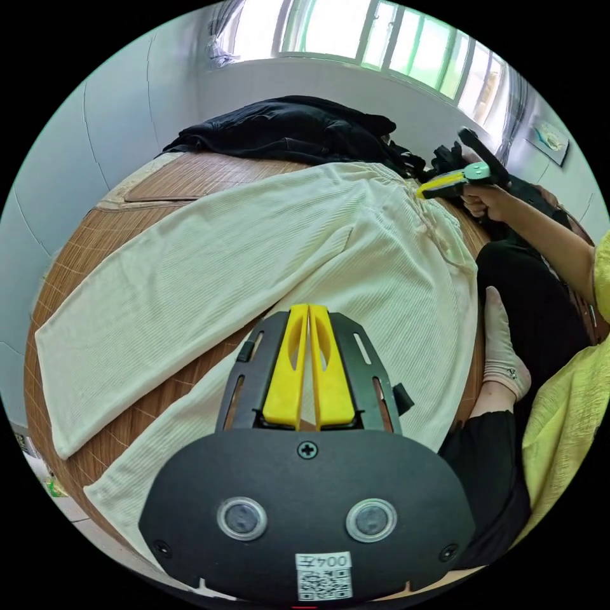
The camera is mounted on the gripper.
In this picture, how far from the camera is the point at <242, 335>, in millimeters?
193
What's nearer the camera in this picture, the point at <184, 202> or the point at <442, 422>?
point at <442, 422>
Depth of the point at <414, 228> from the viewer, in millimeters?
310
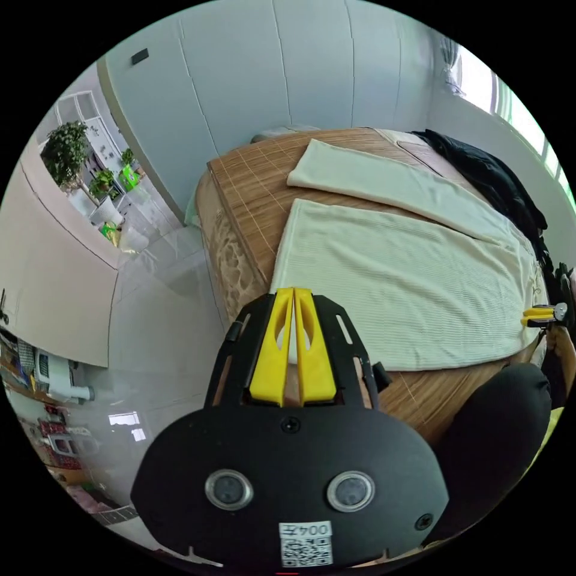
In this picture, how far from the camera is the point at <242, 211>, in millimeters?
328
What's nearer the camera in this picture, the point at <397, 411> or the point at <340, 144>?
point at <397, 411>
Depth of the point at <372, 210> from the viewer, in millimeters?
297
